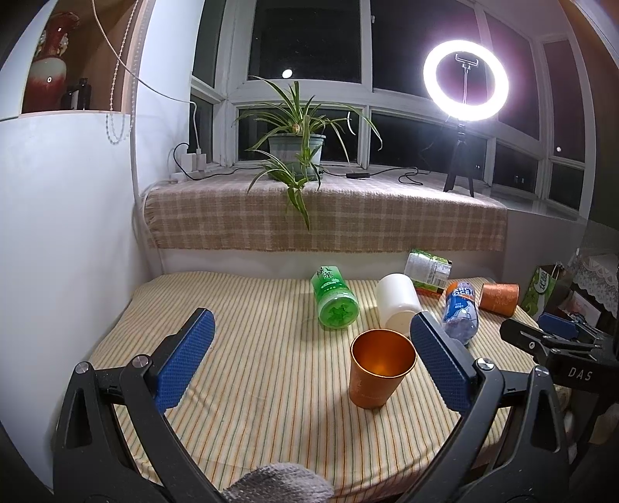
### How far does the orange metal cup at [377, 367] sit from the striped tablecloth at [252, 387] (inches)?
6.5

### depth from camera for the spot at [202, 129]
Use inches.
39.4

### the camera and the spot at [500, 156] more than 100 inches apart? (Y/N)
N

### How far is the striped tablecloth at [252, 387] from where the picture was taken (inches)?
10.4

